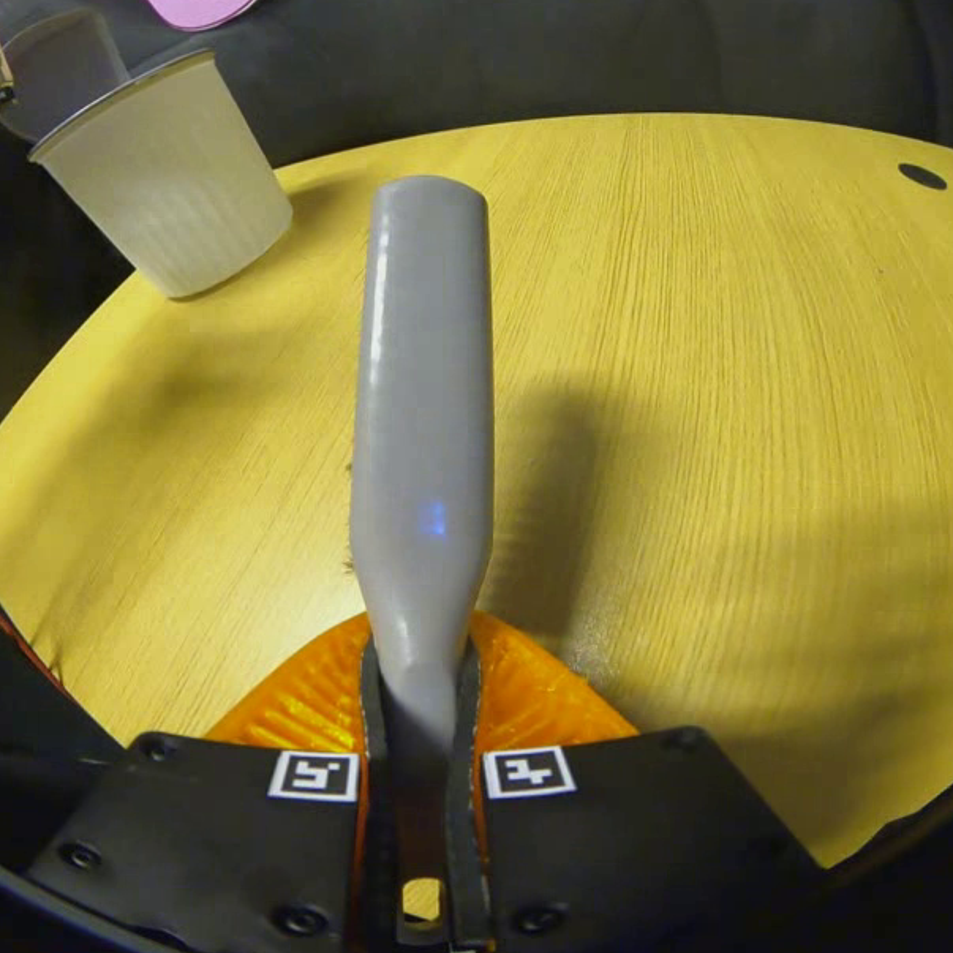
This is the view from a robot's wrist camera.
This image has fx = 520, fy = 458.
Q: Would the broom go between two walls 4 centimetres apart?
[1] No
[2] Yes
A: 2
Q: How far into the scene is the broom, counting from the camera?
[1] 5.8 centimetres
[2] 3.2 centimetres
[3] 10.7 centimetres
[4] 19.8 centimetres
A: 3
